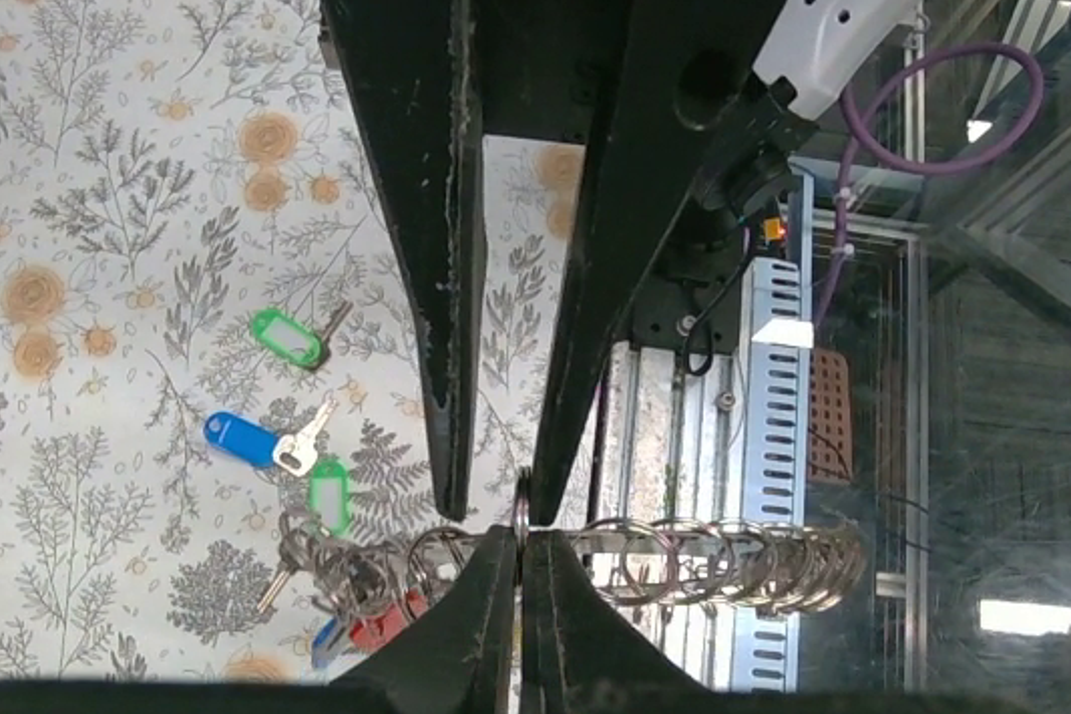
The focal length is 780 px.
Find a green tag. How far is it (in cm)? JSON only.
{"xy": [274, 328], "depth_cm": 49.3}
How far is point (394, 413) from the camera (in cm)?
48.8
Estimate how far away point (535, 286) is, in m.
0.514
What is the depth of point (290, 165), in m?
0.524
